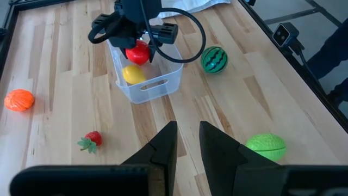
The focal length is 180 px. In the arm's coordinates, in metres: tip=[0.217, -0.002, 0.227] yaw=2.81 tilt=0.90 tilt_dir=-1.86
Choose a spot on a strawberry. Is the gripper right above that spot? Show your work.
Strawberry: at (90, 140)
Going straight down, the gripper lands at: (189, 181)
Gap right in the picture ≈ -0.185 m
Gap up in the picture ≈ 0.068 m
Picture right, in the arm's axes = (cos(yaw), sin(yaw)) = (cos(2.81), sin(2.81)) = (-0.946, 0.326)
Picture up, in the arm's axes = (-sin(yaw), cos(yaw)) = (-0.326, -0.946)
Move = gap right × picture right + gap up × picture up = -0.185 × (-0.946, 0.326) + 0.068 × (-0.326, -0.946) = (0.153, -0.125) m
New position = tip + move = (0.217, -0.002) + (0.153, -0.125) = (0.370, -0.127) m
Distance to move = √(0.153² + (-0.125)²) = 0.198 m
Lined up (within 0.02 m)? 0.198 ≥ 0.02, so no
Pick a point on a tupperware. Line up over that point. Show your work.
Tupperware: at (157, 86)
Going straight down, the gripper lands at: (189, 181)
Gap right in the picture ≈ -0.058 m
Gap up in the picture ≈ 0.172 m
Picture right, in the arm's axes = (cos(yaw), sin(yaw)) = (cos(2.81), sin(2.81)) = (-0.946, 0.326)
Picture up, in the arm's axes = (-sin(yaw), cos(yaw)) = (-0.326, -0.946)
Move = gap right × picture right + gap up × picture up = -0.058 × (-0.946, 0.326) + 0.172 × (-0.326, -0.946) = (-0.001, -0.182) m
New position = tip + move = (0.217, -0.002) + (-0.001, -0.182) = (0.216, -0.184) m
Distance to move = √((-0.001)² + (-0.182)²) = 0.182 m
Lined up before moving (within 0.02 m)? 0.182 ≥ 0.02, so no
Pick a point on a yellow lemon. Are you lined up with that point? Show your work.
Yellow lemon: at (134, 73)
Going straight down, the gripper lands at: (189, 181)
Gap right in the picture ≈ -0.111 m
Gap up in the picture ≈ 0.207 m
Picture right, in the arm's axes = (cos(yaw), sin(yaw)) = (cos(2.81), sin(2.81)) = (-0.946, 0.326)
Picture up, in the arm's axes = (-sin(yaw), cos(yaw)) = (-0.326, -0.946)
Move = gap right × picture right + gap up × picture up = -0.111 × (-0.946, 0.326) + 0.207 × (-0.326, -0.946) = (0.038, -0.232) m
New position = tip + move = (0.217, -0.002) + (0.038, -0.232) = (0.255, -0.234) m
Distance to move = √(0.038² + (-0.232)²) = 0.235 m
Lined up (within 0.02 m)? 0.235 ≥ 0.02, so no
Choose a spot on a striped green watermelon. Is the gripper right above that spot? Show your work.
Striped green watermelon: at (214, 60)
Going straight down, the gripper lands at: (189, 181)
Gap right in the picture ≈ 0.066 m
Gap up in the picture ≈ 0.243 m
Picture right, in the arm's axes = (cos(yaw), sin(yaw)) = (cos(2.81), sin(2.81)) = (-0.946, 0.326)
Picture up, in the arm's axes = (-sin(yaw), cos(yaw)) = (-0.326, -0.946)
Move = gap right × picture right + gap up × picture up = 0.066 × (-0.946, 0.326) + 0.243 × (-0.326, -0.946) = (-0.142, -0.208) m
New position = tip + move = (0.217, -0.002) + (-0.142, -0.208) = (0.075, -0.210) m
Distance to move = √((-0.142)² + (-0.208)²) = 0.252 m
Lined up (within 0.02 m)? 0.252 ≥ 0.02, so no
